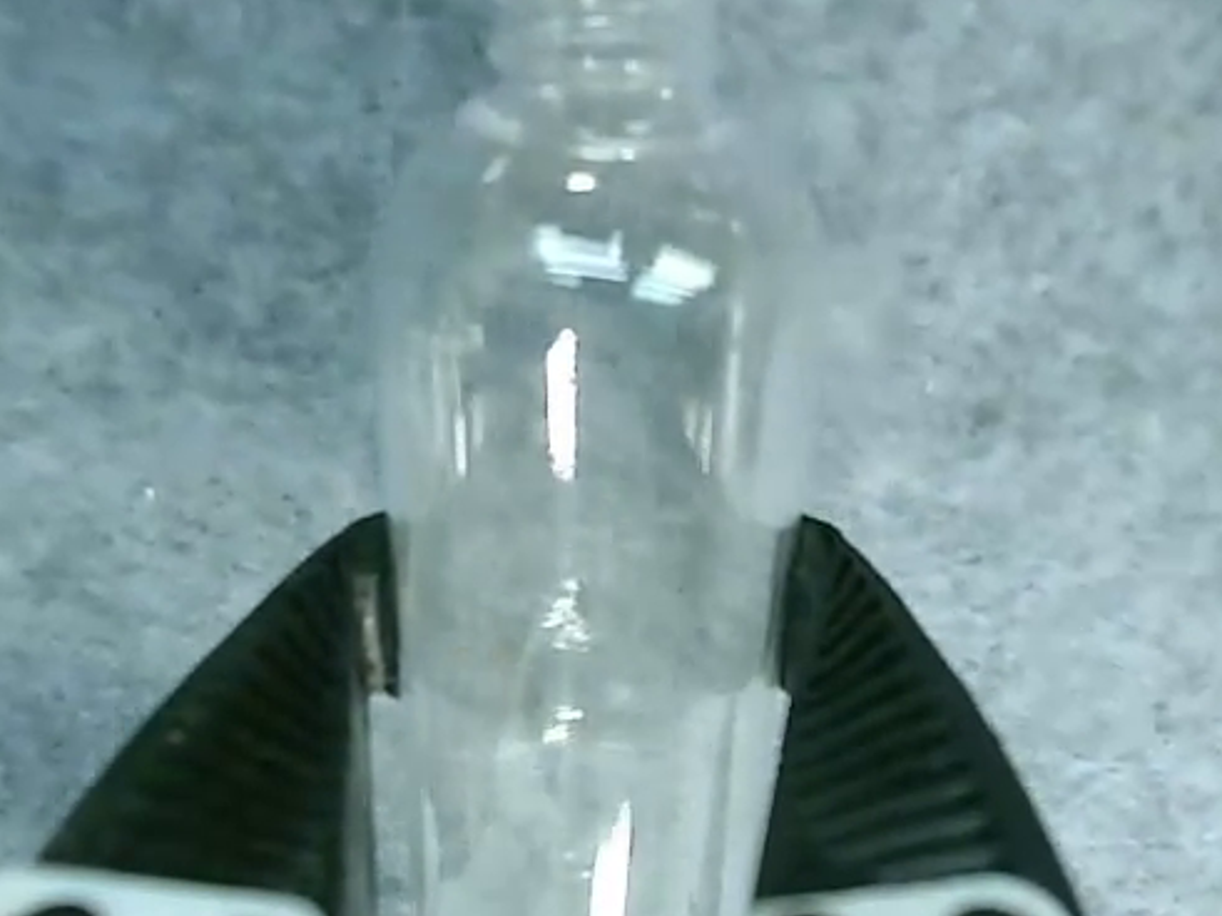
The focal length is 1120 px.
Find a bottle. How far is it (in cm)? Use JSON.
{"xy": [596, 312], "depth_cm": 11.6}
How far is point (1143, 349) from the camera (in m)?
0.123
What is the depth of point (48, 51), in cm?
11.6
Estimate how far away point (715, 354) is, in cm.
11.9
